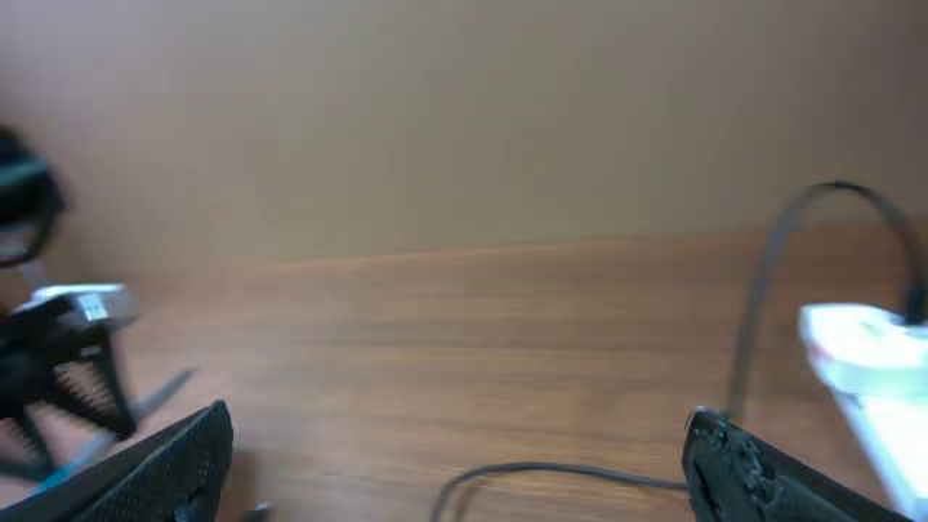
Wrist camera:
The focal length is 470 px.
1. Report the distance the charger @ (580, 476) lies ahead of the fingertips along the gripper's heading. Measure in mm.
Something like 143 mm.
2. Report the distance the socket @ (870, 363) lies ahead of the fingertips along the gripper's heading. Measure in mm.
Something like 155 mm.
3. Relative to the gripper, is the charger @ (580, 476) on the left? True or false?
false
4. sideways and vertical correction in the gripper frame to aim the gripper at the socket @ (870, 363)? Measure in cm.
In the gripper's frame, pointing the fingers straight at the socket @ (870, 363) calls for a shift of 24.2 cm to the right and 9.8 cm down.
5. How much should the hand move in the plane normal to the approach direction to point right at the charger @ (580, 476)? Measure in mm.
The alignment correction needed for the charger @ (580, 476) in the tool frame is 76 mm to the right and 178 mm down.
